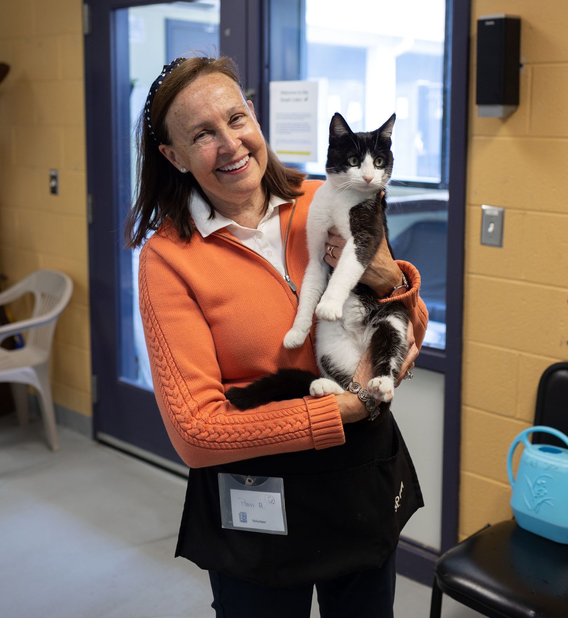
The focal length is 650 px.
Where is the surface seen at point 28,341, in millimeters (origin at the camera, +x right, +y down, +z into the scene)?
(-1390, 176, 3559)

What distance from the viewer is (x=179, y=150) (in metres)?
1.24

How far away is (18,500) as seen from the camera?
9.77 ft

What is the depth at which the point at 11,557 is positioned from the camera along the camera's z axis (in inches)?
101

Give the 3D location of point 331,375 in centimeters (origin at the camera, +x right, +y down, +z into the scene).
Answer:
(9, 13, 129)

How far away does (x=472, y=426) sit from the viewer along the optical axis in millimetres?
2160

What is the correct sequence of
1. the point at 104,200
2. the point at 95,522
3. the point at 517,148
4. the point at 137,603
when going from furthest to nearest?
the point at 104,200 → the point at 95,522 → the point at 137,603 → the point at 517,148

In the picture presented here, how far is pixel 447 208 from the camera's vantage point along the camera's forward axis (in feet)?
7.06

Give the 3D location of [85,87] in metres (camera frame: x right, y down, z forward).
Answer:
(-1.01, -1.12, 3.32)

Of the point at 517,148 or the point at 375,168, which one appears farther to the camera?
the point at 517,148

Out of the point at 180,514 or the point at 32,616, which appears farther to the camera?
the point at 180,514

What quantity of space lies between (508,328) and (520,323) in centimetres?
4

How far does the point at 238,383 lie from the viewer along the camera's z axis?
49.2 inches

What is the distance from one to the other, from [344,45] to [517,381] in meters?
1.37

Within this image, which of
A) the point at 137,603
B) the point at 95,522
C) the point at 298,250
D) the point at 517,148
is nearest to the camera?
the point at 298,250

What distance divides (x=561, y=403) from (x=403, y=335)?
864mm

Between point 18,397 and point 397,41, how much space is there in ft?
9.17

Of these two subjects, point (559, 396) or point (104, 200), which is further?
point (104, 200)

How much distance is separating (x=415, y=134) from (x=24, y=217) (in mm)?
2495

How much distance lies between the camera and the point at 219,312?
3.94 ft

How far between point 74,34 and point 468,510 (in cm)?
290

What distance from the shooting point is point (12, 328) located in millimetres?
3230

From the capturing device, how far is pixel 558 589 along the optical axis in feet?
5.27
